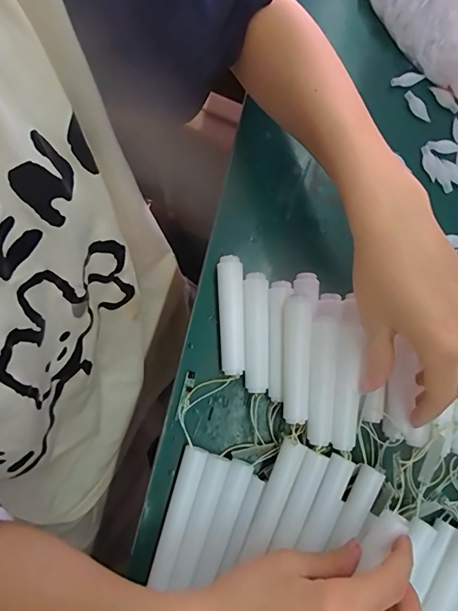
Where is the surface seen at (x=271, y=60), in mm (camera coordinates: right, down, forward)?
(29, -169, 291)

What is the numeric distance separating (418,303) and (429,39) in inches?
11.50

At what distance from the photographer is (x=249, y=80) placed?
1.075 ft

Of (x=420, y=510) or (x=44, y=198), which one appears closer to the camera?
(x=44, y=198)

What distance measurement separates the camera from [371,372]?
0.958ft

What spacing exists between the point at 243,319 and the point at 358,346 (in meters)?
0.09

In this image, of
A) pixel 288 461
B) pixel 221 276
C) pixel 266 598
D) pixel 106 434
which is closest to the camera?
pixel 266 598

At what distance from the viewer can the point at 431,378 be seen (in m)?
0.25

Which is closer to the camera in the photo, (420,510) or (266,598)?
(266,598)

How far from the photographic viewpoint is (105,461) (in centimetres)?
49.8

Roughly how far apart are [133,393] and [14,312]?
25.6 centimetres

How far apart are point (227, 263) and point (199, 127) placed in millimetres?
494

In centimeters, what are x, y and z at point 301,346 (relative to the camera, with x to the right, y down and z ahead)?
(5.2, 3.0, 30.2)

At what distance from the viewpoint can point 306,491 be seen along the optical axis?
0.29 meters

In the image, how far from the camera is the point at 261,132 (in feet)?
1.20

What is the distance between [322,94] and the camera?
270 millimetres

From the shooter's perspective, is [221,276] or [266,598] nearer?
[266,598]

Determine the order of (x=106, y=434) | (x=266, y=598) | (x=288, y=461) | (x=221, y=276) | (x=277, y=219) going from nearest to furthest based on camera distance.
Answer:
(x=266, y=598)
(x=288, y=461)
(x=221, y=276)
(x=277, y=219)
(x=106, y=434)

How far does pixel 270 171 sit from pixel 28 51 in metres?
0.21

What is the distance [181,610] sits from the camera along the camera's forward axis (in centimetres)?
21.6

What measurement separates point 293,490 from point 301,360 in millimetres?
88

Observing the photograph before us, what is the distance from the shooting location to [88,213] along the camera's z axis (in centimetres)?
29.2

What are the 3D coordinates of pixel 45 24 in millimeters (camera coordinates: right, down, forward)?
(-93, -143, 214)
